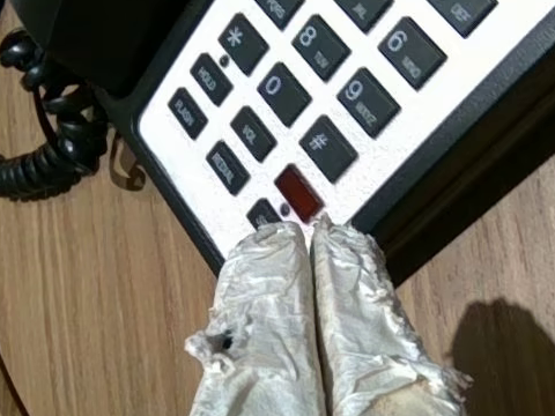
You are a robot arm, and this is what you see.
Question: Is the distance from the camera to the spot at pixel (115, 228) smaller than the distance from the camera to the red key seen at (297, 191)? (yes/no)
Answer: no

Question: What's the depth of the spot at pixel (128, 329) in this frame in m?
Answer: 0.266

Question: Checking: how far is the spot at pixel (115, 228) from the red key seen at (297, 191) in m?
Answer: 0.104

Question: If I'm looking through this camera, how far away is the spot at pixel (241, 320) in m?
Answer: 0.099

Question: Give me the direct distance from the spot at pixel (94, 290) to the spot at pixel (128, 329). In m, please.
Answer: 0.023

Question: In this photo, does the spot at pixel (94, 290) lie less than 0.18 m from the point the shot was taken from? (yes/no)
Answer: no

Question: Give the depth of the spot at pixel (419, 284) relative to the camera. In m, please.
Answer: 0.213

